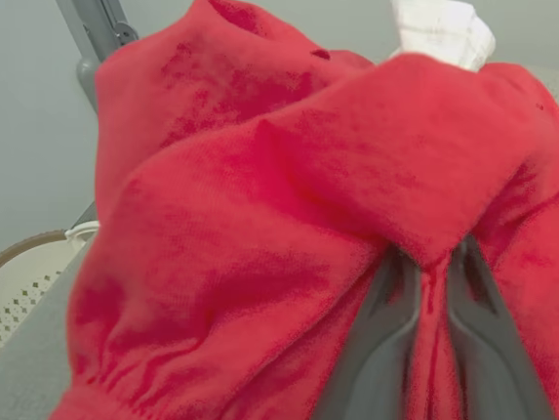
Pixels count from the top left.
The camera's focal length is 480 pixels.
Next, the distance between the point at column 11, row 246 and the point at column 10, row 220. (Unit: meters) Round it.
0.03 m

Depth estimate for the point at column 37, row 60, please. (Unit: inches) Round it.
27 in

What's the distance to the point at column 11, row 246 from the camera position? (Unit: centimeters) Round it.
69 cm

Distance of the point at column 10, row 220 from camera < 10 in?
no

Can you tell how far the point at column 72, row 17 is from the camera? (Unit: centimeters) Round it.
71 cm

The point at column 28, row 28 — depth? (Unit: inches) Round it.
26 in

